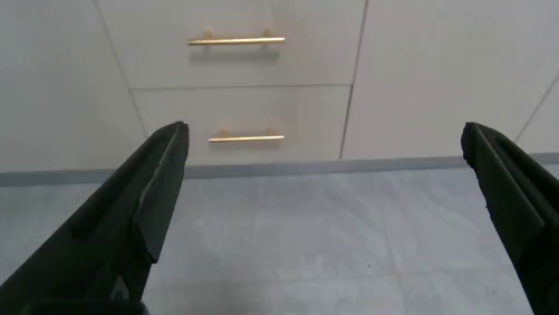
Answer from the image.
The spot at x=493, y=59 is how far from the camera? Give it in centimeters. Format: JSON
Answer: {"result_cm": 67.2}
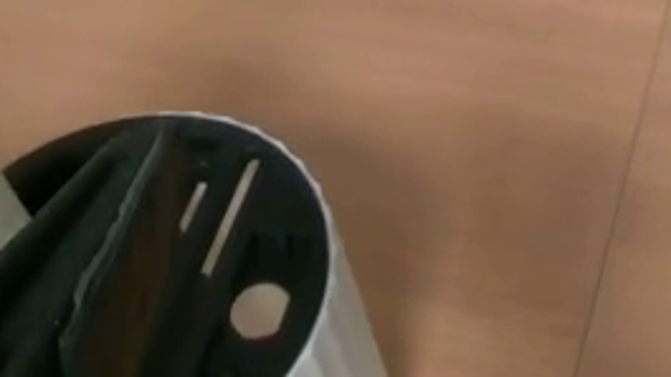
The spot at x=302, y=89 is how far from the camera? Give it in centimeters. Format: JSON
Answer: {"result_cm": 64.5}
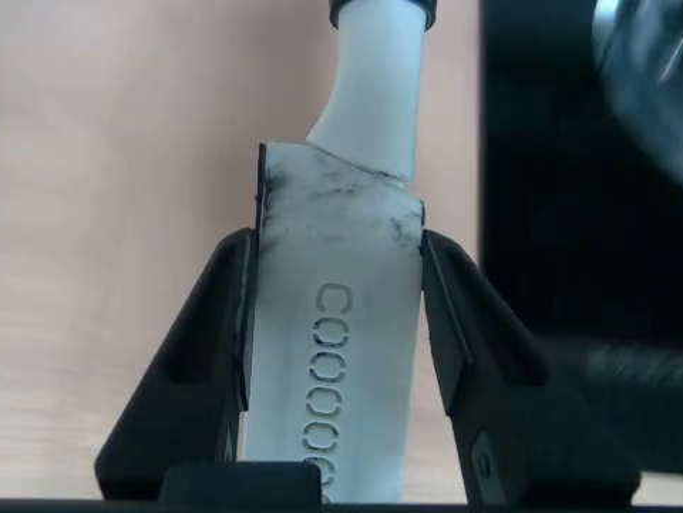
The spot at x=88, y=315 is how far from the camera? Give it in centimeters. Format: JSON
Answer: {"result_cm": 24.5}
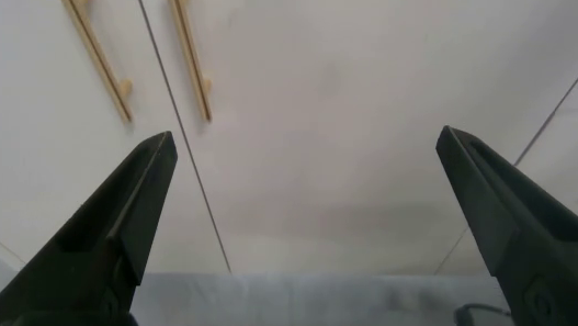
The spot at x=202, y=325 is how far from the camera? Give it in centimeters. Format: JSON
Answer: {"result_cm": 83.0}
